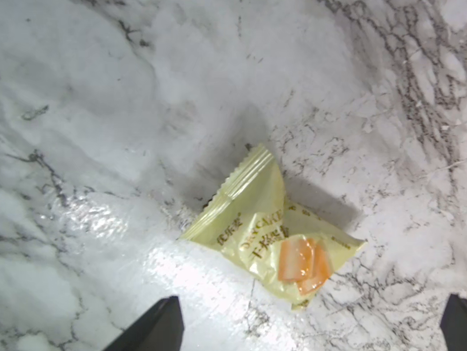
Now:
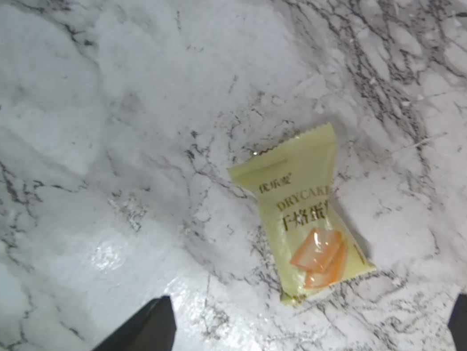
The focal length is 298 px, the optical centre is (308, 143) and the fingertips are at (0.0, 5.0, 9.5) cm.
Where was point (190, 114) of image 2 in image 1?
[245, 127]
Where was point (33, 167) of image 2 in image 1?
[84, 172]
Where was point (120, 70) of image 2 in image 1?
[177, 76]
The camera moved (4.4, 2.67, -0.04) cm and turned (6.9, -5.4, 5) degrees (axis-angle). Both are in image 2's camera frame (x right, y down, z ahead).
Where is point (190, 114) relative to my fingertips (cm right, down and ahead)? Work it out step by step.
Same point in image 1: (245, 127)
Lens distortion: small
Without the rotation = (245, 127) rotated by (-6.9, 5.4, -5) degrees = (274, 167)
Parallax in x = 274 - 190 = 84 px
Pixels from centre = 274 - 308 = -34 px
Depth = (focal length * move right - pixels from centre * move ahead) / parallax = (298 * 4.4 - (-34) * (-0.04)) / 84 = (1311.2 - 1.36) / 84 = 1309.84 / 84 = 15.6 cm
Right of the camera = (x - centre x) * depth / focal length = (190 - 308) * 15.6 / 298 = -6.2 cm
Down from the camera = (y - centre y) * depth / focal length = (114 - 143) * 15.6 / 298 = -1.5 cm
Offset = (right, down, depth) - fingertips = (-6.2, -1.5, 15.6) - (0.0, 5.0, 9.5) = (-6.2, -6.5, 6.1) cm
Would closing now pinch that exact spot? no
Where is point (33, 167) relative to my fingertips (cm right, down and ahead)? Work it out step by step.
Same point in image 1: (84, 172)
Lens distortion: small
Without the rotation = (84, 172) rotated by (-6.9, 5.4, -5) degrees = (126, 223)
Parallax in x = 126 - 33 = 93 px
Pixels from centre = 126 - 308 = -182 px
Depth = (focal length * move right - pixels from centre * move ahead) / parallax = (298 * 4.4 - (-182) * (-0.04)) / 93 = (1311.2 - 7.28) / 93 = 1303.92 / 93 = 14.0 cm
Right of the camera = (x - centre x) * depth / focal length = (33 - 308) * 14.0 / 298 = -12.9 cm
Down from the camera = (y - centre y) * depth / focal length = (167 - 143) * 14.0 / 298 = 1.1 cm
Offset = (right, down, depth) - fingertips = (-12.9, 1.1, 14.0) - (0.0, 5.0, 9.5) = (-12.9, -3.9, 4.5) cm
Would closing now pinch that exact spot? no
